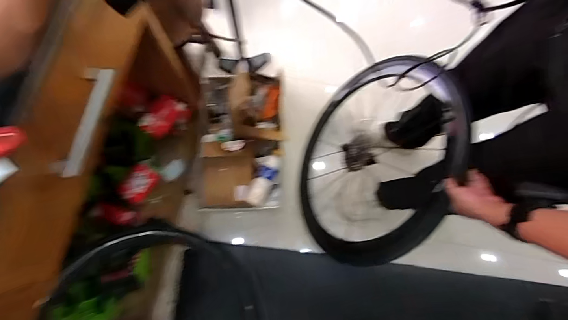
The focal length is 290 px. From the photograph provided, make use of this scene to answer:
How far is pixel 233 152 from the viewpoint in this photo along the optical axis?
3.174 ft

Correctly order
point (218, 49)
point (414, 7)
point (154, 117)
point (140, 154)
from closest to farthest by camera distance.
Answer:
1. point (414, 7)
2. point (154, 117)
3. point (140, 154)
4. point (218, 49)

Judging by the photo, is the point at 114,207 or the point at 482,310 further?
the point at 482,310

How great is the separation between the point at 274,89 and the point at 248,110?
0.154 meters

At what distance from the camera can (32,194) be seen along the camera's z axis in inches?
15.98

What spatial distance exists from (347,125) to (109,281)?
1.033 m

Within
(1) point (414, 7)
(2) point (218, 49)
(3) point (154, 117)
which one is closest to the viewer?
(1) point (414, 7)

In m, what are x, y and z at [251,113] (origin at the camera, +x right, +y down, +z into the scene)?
(-0.109, -0.157, 0.996)

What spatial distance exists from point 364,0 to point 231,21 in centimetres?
84.0

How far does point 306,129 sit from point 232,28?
0.651 metres

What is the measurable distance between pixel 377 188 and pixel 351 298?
47.9 centimetres

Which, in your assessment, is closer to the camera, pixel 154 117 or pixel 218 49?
pixel 154 117

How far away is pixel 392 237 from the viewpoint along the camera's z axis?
29.93 inches

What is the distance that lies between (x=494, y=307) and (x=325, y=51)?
1.251 metres

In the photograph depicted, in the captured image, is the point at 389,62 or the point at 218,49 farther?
the point at 218,49

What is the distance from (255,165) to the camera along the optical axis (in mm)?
1025

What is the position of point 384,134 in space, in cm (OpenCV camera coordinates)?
(41.1, -10.2, 119.8)

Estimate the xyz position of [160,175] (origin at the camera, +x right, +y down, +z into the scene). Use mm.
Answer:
(-433, 56, 1031)

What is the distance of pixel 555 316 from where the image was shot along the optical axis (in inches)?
44.08

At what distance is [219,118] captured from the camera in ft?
3.708

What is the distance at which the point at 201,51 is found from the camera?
4.195ft

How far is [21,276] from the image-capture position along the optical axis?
0.424 m

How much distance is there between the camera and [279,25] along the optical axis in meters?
1.371
